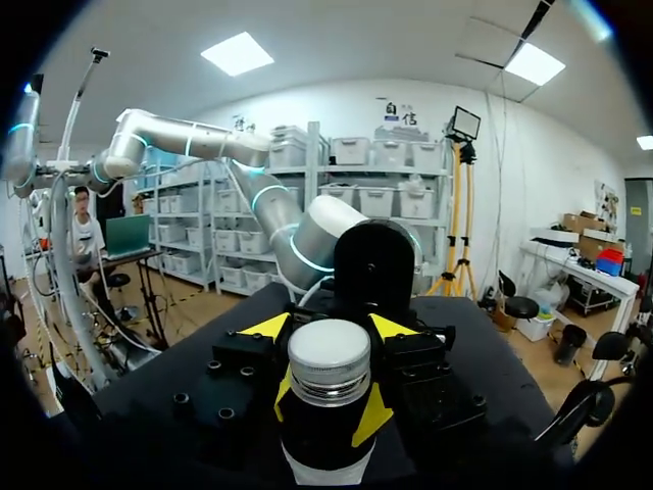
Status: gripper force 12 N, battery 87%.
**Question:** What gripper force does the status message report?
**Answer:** The gripper force is 12 N.

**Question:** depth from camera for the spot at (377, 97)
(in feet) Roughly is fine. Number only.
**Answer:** 6

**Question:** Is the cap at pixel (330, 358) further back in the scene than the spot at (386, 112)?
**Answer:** no

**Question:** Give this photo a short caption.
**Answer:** Robot gripper holding a lidded container

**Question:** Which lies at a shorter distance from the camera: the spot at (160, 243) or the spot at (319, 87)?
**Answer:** spot at (319, 87)

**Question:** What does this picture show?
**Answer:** A gripper holds a container with a white lid in a workshop with robot arms, shelves of storage bins and a person sitting near a laptop.

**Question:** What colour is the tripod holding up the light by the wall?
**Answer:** The tripod is yellow.

